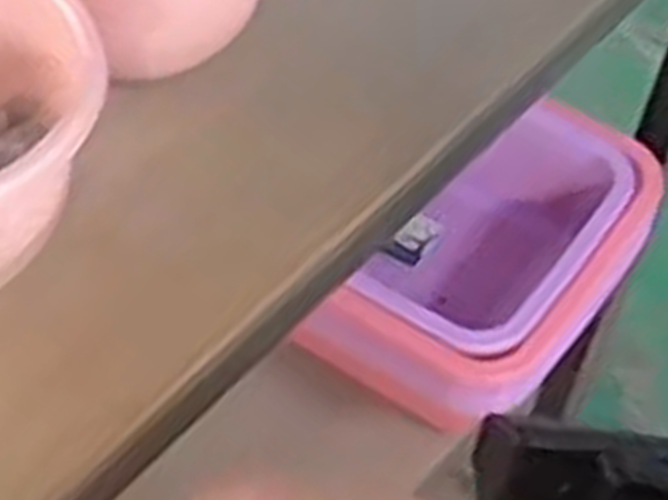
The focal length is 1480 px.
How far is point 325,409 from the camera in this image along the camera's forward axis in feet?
3.404

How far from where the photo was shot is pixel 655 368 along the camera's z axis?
5.910ft

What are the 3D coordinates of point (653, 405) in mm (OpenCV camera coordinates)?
(364, 178, 1750)

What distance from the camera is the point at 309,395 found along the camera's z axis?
1.042 metres

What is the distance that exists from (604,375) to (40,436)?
1.312 metres

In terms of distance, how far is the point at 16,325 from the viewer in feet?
1.835

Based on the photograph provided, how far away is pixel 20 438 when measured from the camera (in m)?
0.530

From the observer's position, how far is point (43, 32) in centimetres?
55.8

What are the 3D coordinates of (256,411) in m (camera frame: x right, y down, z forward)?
(-0.055, 0.114, 1.051)

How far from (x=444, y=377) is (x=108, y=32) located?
36.4cm

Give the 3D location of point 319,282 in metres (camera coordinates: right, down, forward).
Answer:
(-0.006, 0.012, 0.571)

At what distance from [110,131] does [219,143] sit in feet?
0.175

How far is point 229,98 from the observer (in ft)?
2.288

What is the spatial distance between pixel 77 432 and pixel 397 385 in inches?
15.59

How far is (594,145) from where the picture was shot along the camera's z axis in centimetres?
99.3

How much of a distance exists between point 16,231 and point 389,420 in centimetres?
52.8

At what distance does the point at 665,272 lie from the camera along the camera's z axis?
1939 millimetres
